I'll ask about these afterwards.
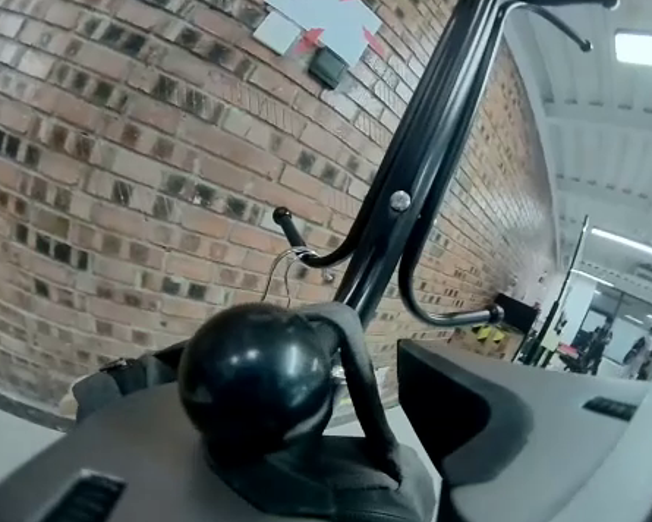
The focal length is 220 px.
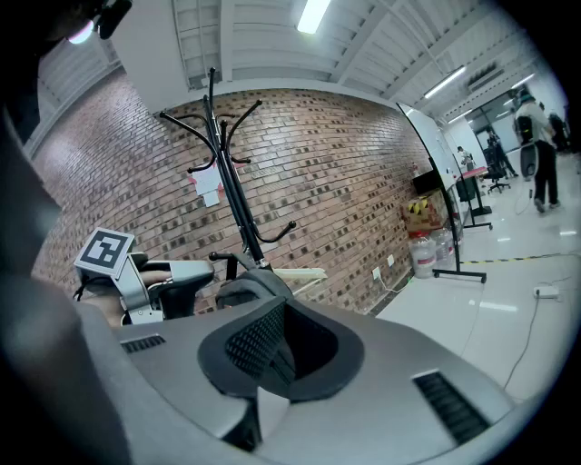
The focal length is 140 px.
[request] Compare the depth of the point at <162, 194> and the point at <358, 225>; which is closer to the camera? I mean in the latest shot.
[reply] The point at <162, 194>.
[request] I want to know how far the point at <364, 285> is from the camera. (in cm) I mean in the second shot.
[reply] It's roughly 104.7 cm from the lens.
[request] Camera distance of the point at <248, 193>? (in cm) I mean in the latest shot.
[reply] About 87.4 cm from the camera.
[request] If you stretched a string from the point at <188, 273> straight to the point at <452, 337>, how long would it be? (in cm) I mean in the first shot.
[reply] About 165.1 cm.
